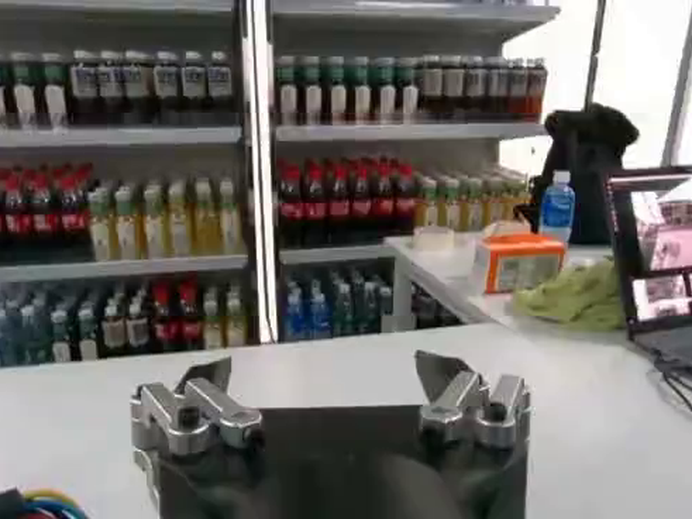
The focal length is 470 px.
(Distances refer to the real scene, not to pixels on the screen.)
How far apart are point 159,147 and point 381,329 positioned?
96.9 centimetres

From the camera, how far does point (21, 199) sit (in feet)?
3.94

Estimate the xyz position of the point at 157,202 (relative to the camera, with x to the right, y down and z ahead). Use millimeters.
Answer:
(-535, -161, 1288)

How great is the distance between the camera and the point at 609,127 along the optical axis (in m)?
1.34

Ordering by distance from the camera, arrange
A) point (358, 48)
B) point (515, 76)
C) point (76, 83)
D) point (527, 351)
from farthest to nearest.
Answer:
point (358, 48) → point (515, 76) → point (76, 83) → point (527, 351)

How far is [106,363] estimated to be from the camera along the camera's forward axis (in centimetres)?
59.1

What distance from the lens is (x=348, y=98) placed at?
1382 millimetres

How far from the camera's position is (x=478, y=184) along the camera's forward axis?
150.4 centimetres

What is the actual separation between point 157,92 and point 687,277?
1.25 metres

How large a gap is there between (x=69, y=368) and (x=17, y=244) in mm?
873

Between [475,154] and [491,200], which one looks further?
[475,154]

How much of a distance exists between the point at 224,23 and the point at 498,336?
4.039 ft

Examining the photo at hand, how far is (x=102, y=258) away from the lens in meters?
1.27

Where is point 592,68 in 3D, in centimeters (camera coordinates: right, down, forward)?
(71.5, -55.5, 140.5)

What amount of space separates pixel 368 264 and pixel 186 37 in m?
0.96

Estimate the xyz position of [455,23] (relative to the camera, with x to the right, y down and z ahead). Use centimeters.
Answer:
(34.2, -74.0, 149.5)

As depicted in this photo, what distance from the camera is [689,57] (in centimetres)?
222.1

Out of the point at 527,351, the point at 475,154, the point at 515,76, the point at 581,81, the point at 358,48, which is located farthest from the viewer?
the point at 581,81

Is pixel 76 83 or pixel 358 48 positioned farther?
pixel 358 48

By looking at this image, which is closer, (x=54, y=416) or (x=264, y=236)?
(x=54, y=416)

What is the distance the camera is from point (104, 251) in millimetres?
1272

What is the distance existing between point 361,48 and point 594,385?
4.555 feet

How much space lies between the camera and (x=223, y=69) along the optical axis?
1278mm
